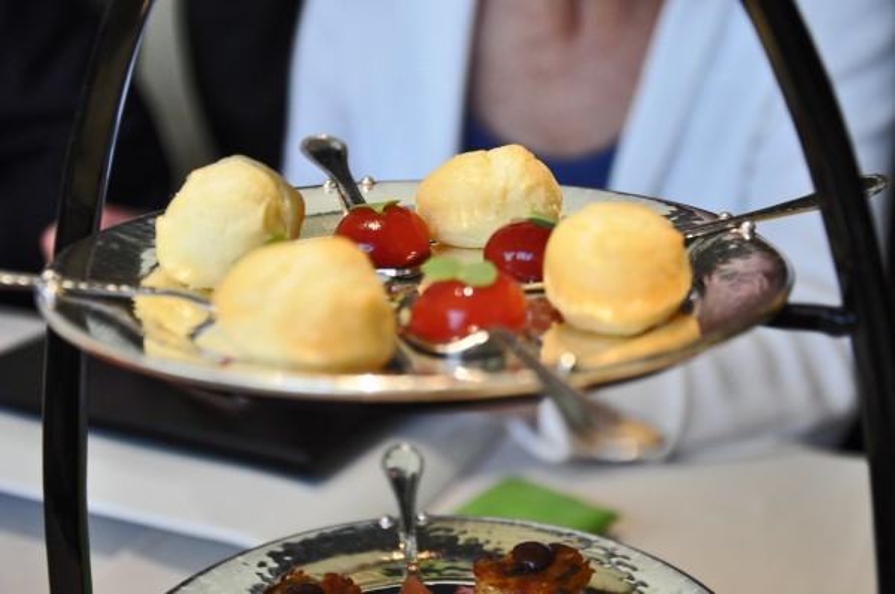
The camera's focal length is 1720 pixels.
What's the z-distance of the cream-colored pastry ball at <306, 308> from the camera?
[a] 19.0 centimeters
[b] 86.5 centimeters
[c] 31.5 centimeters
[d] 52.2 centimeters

d

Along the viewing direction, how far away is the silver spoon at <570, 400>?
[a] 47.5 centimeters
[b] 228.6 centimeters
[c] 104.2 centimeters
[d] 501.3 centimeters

a

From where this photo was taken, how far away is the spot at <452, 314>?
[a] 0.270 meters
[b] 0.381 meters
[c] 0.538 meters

c

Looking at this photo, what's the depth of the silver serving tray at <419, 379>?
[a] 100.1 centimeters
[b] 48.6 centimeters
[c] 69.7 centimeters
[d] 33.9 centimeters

b

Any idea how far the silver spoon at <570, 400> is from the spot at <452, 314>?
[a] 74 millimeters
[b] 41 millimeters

a

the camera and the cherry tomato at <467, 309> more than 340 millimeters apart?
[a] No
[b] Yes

b

